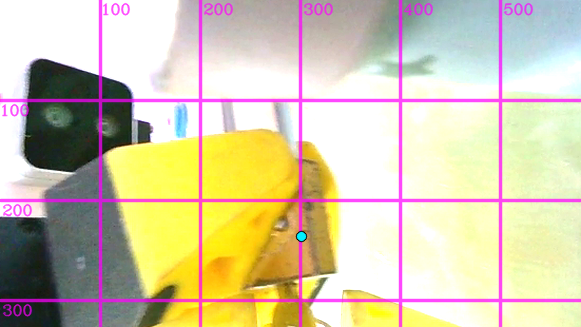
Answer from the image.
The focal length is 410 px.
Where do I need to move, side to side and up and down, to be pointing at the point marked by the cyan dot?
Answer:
right 0 mm and up 18 mm
